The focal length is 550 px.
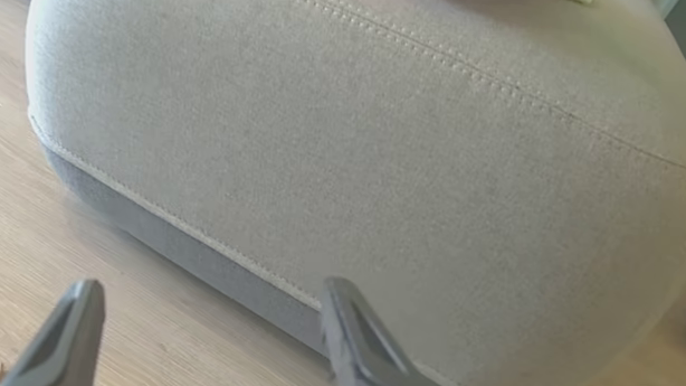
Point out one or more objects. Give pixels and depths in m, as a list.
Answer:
- grey seat (355, 123): 0.401 m

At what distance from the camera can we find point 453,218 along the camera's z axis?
403 millimetres

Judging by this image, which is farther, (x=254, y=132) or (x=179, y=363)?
(x=179, y=363)

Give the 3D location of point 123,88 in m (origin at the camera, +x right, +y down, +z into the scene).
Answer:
(-0.184, -0.089, 0.442)

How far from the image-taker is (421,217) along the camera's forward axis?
1.340 ft

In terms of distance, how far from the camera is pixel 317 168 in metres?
0.42

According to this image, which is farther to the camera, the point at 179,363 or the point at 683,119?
the point at 179,363

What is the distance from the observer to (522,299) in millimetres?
410

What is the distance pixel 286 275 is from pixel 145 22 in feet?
0.78

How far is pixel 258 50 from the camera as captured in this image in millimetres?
403

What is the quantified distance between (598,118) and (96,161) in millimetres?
403

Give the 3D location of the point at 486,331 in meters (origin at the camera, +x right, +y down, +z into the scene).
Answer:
(0.104, 0.103, 0.428)

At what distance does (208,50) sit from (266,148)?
86mm

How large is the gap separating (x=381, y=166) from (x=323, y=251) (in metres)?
0.09

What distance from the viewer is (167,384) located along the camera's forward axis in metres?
0.48

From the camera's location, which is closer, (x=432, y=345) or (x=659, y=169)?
(x=659, y=169)

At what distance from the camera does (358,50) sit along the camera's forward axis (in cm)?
39.2

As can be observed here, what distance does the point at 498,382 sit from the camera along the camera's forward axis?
17.69 inches
